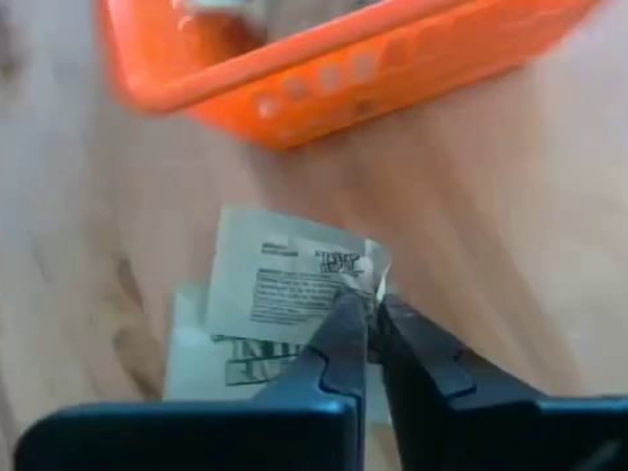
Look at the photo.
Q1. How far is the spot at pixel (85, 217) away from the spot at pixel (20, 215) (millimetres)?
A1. about 24 millimetres

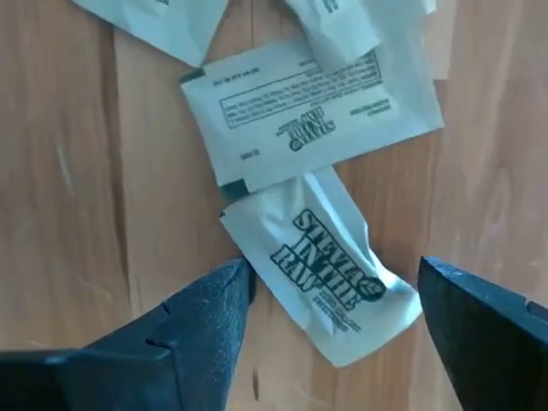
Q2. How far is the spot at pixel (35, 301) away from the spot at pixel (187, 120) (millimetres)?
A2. about 69 millimetres

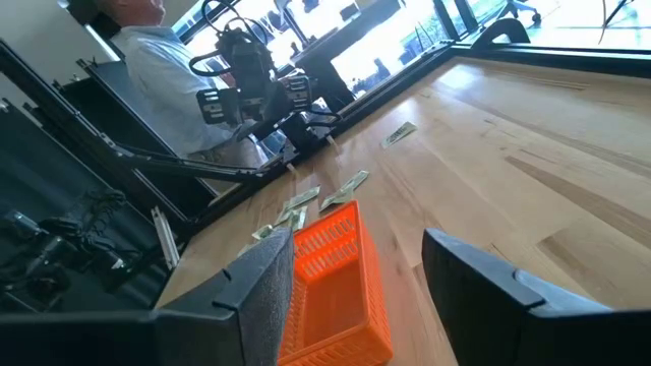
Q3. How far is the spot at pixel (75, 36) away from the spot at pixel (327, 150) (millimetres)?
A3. about 2867 millimetres

